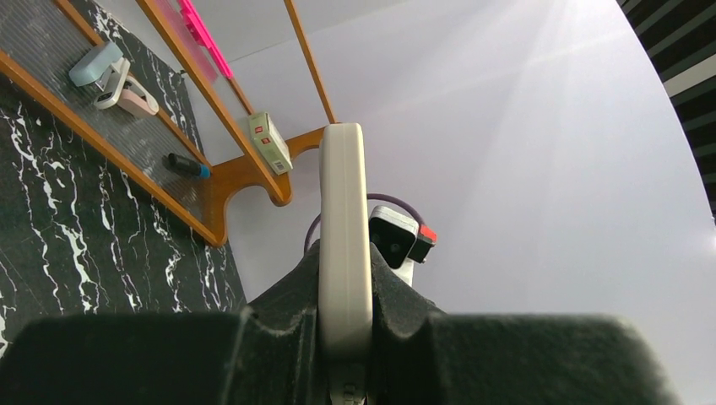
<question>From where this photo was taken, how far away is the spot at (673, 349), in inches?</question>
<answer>About 27.9 in.</answer>
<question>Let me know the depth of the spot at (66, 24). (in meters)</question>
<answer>About 0.459 m.</answer>
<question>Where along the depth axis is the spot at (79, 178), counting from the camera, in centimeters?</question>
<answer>About 41.1 cm.</answer>
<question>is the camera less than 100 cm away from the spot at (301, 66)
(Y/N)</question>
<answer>Y.</answer>
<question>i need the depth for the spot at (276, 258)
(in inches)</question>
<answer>About 31.4 in.</answer>
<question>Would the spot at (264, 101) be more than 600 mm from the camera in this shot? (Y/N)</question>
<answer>Y.</answer>
